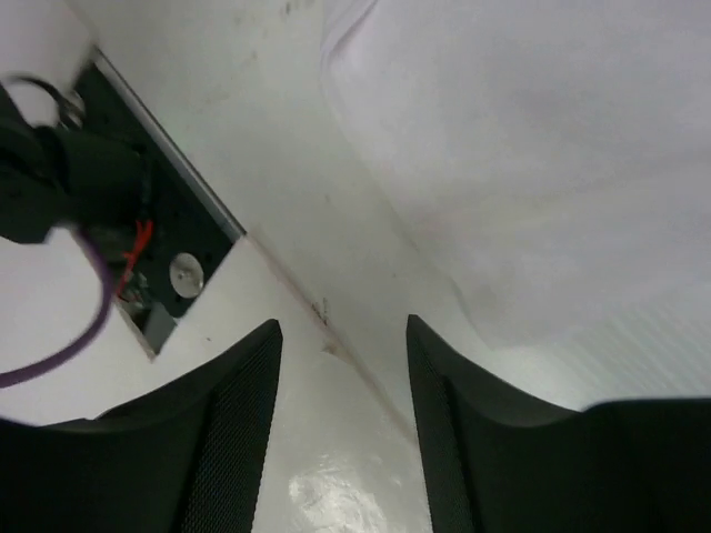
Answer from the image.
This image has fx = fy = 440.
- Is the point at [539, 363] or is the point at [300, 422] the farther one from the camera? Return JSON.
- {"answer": "point at [300, 422]"}
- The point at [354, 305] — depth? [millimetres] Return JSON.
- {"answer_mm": 249}
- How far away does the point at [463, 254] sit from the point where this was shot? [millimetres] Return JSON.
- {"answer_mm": 217}
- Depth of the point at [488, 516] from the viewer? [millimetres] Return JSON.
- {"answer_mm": 63}
